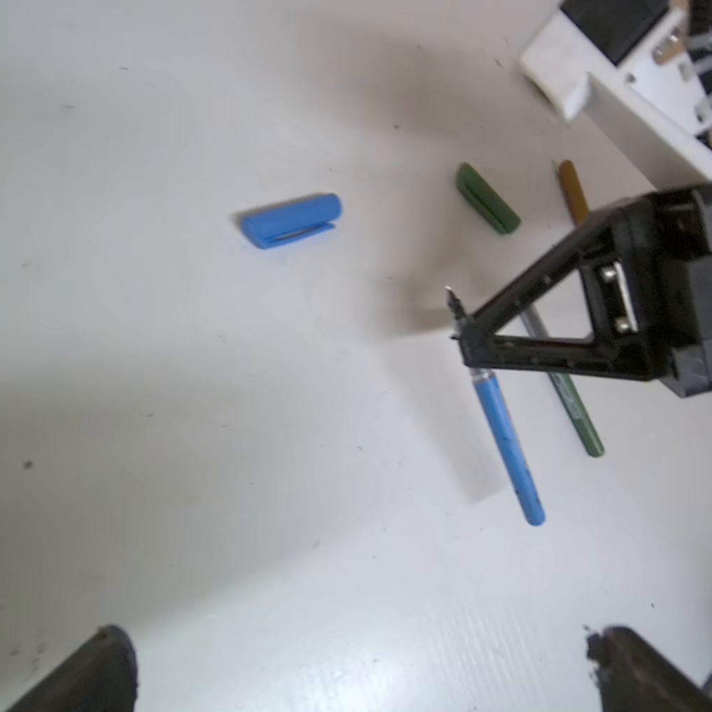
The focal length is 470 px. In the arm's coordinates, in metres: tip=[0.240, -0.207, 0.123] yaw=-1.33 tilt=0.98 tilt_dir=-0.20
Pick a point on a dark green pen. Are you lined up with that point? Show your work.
Dark green pen: pixel (575, 417)
Going straight down, the gripper lands at: (208, 624)
Gap right in the picture ≈ 0.236 m
Gap up in the picture ≈ 0.114 m
Picture right, in the arm's axes = (cos(yaw), sin(yaw)) = (cos(-1.33), sin(-1.33)) = (0.238, -0.971)
Picture up, in the arm's axes = (-sin(yaw), cos(yaw)) = (0.971, 0.238)
Move = gap right × picture right + gap up × picture up = 0.236 × (0.238, -0.971) + 0.114 × (0.971, 0.238) = (0.167, -0.202) m
Target = tip + move = (0.240, -0.207) + (0.167, -0.202) = (0.407, -0.409) m
Distance to move = √(0.167² + (-0.202)²) = 0.262 m
Lined up (within 0.02 m)? 0.262 ≥ 0.02, so no
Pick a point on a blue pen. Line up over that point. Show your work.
Blue pen: pixel (506, 440)
Going straight down, the gripper lands at: (208, 624)
Gap right in the picture ≈ 0.126 m
Gap up in the picture ≈ 0.075 m
Picture right, in the arm's axes = (cos(yaw), sin(yaw)) = (cos(-1.33), sin(-1.33)) = (0.238, -0.971)
Picture up, in the arm's axes = (-sin(yaw), cos(yaw)) = (0.971, 0.238)
Move = gap right × picture right + gap up × picture up = 0.126 × (0.238, -0.971) + 0.075 × (0.971, 0.238) = (0.103, -0.104) m
Target = tip + move = (0.240, -0.207) + (0.103, -0.104) = (0.343, -0.311) m
Distance to move = √(0.103² + (-0.104)²) = 0.146 m
Lined up before moving (within 0.02 m)? 0.146 ≥ 0.02, so no
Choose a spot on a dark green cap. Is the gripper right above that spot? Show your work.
Dark green cap: pixel (488, 198)
Going straight down, the gripper lands at: (208, 624)
Gap right in the picture ≈ 0.159 m
Gap up in the picture ≈ 0.249 m
Picture right, in the arm's axes = (cos(yaw), sin(yaw)) = (cos(-1.33), sin(-1.33)) = (0.238, -0.971)
Picture up, in the arm's axes = (-sin(yaw), cos(yaw)) = (0.971, 0.238)
Move = gap right × picture right + gap up × picture up = 0.159 × (0.238, -0.971) + 0.249 × (0.971, 0.238) = (0.280, -0.095) m
Target = tip + move = (0.240, -0.207) + (0.280, -0.095) = (0.520, -0.302) m
Distance to move = √(0.280² + (-0.095)²) = 0.296 m
Lined up (within 0.02 m)? 0.296 ≥ 0.02, so no
